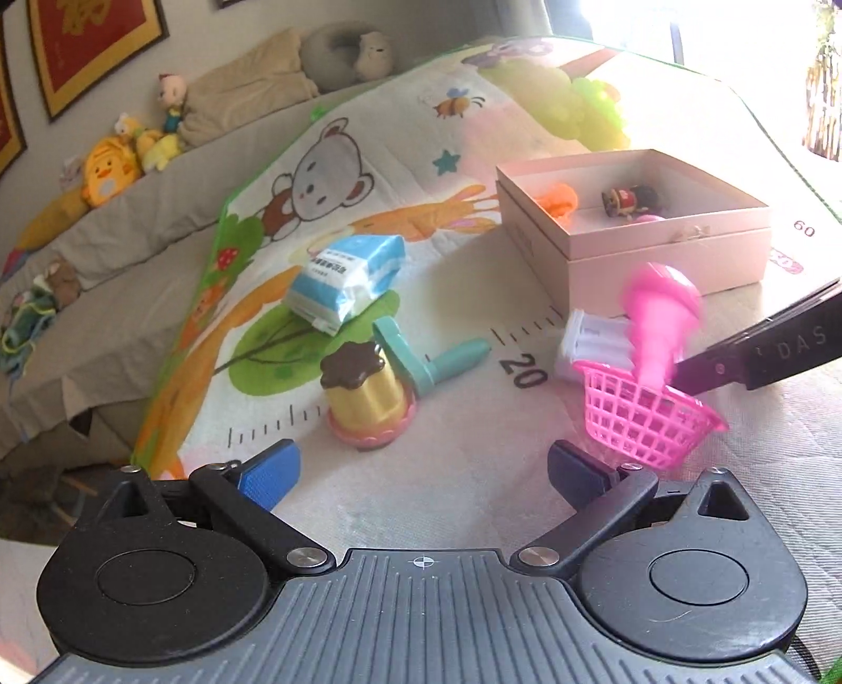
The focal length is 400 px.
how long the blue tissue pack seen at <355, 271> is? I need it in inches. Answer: 4.4 inches
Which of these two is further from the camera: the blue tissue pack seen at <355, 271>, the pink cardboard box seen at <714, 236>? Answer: The blue tissue pack
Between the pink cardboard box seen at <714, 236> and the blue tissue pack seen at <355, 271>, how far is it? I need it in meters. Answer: 0.284 meters
